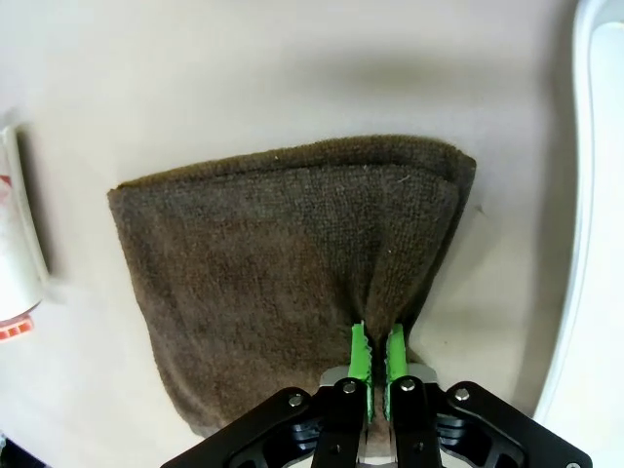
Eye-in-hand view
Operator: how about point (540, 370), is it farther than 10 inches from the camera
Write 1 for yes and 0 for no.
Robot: 0
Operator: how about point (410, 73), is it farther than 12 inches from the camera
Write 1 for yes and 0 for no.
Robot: 0
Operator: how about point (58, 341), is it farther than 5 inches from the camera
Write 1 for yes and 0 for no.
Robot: 1
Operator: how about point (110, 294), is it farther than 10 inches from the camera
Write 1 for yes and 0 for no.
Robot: 0
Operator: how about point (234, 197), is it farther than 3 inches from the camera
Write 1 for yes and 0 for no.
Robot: 1
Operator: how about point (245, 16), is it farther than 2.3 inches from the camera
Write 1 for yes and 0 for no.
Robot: 1
